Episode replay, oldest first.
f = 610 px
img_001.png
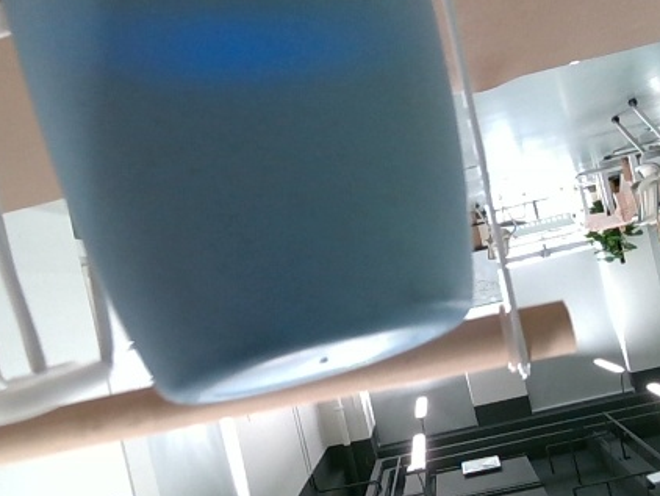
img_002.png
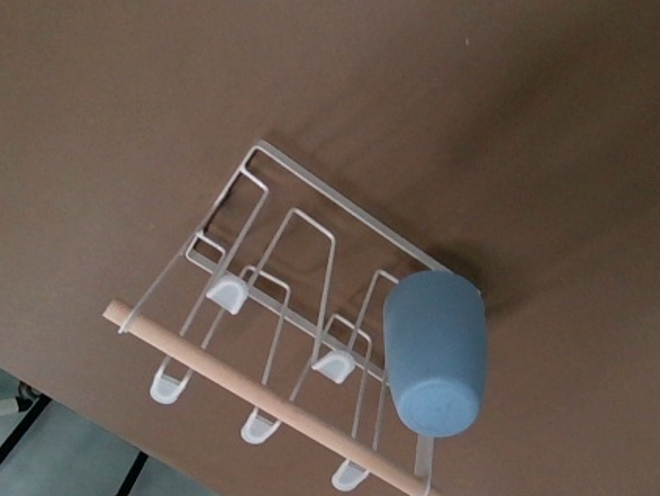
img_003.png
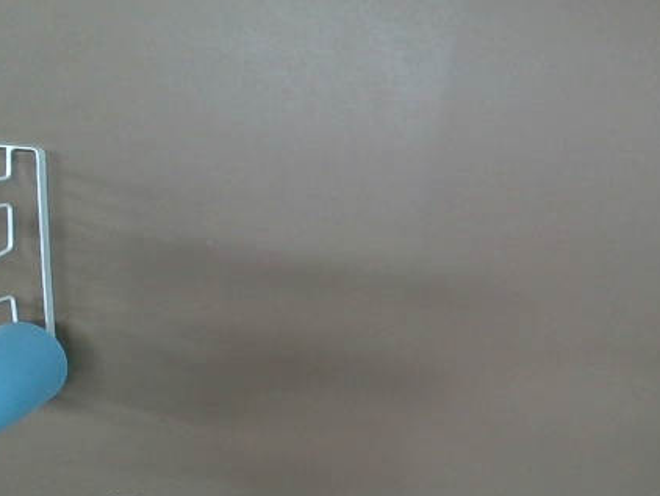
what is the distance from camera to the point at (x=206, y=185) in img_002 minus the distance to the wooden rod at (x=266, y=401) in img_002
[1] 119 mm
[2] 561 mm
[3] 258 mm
[1]
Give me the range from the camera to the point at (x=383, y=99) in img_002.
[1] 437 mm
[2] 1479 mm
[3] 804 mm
[1]
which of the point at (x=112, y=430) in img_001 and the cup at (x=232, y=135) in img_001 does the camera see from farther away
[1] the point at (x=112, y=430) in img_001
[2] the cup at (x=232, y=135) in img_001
[1]
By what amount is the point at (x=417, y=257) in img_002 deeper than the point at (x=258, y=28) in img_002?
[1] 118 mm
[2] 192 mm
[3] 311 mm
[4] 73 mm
[4]
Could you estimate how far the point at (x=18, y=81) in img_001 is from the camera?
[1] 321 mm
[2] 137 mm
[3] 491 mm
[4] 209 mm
[1]
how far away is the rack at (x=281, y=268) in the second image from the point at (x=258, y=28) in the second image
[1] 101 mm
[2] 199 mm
[2]
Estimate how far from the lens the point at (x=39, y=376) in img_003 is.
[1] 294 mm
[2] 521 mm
[2]
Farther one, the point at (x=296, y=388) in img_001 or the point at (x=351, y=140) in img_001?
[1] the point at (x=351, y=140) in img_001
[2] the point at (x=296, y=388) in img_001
[2]
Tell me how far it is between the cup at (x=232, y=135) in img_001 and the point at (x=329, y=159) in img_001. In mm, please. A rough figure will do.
15 mm.
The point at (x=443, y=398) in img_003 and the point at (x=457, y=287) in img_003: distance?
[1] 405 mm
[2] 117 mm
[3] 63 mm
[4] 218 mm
[2]
